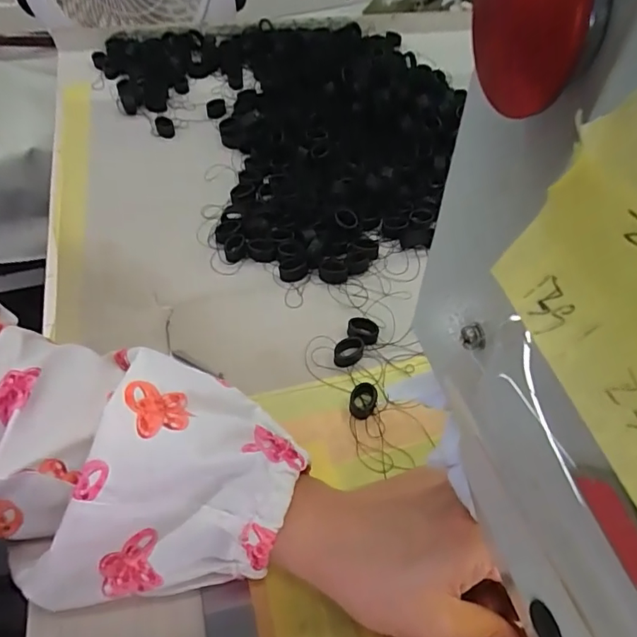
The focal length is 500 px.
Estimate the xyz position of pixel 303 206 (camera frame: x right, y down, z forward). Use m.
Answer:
(-0.011, -0.086, 0.394)

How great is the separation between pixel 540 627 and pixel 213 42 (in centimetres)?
61.2

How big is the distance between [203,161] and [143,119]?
0.084 m

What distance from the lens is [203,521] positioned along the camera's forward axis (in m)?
0.199

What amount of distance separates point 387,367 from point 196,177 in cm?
24.1

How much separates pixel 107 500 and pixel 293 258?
0.707 feet

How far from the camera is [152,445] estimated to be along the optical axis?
0.202 meters

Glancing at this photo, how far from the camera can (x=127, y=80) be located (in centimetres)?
51.1

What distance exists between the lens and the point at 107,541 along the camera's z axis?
0.668ft

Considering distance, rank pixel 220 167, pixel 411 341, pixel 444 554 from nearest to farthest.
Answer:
pixel 444 554 < pixel 411 341 < pixel 220 167

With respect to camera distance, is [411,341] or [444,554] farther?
[411,341]

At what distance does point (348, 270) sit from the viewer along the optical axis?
0.359 metres

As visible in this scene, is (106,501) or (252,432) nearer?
(106,501)

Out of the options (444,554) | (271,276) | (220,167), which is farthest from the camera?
(220,167)

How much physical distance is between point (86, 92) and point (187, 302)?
0.919ft

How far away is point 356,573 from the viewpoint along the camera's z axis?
7.75 inches

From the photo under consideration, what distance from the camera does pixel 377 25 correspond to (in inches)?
25.08

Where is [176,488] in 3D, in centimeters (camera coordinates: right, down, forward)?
(-5.7, 6.9, 20.1)

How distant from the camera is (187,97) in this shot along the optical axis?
0.512 m

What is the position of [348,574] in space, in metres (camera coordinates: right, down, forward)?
(0.012, 0.105, 0.197)

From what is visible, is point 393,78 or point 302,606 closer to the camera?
point 302,606

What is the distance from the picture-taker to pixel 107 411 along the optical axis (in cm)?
20.9

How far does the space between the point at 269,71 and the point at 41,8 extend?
253mm
